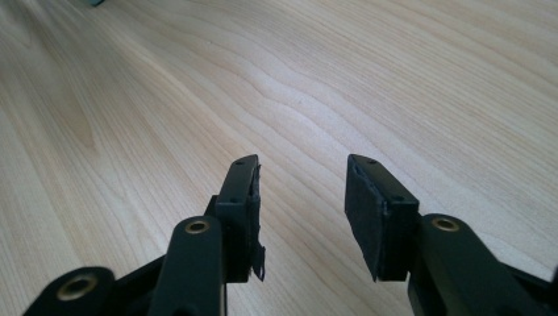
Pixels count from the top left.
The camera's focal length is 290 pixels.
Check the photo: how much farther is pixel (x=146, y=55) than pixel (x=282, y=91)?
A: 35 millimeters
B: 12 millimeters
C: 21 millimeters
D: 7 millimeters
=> A: 35 millimeters
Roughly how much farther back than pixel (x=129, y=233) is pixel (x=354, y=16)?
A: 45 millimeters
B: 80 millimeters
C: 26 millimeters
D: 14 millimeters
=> A: 45 millimeters
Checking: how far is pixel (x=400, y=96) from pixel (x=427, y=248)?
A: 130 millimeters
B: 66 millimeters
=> A: 130 millimeters
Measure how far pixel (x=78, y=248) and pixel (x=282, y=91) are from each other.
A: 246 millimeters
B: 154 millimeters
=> B: 154 millimeters
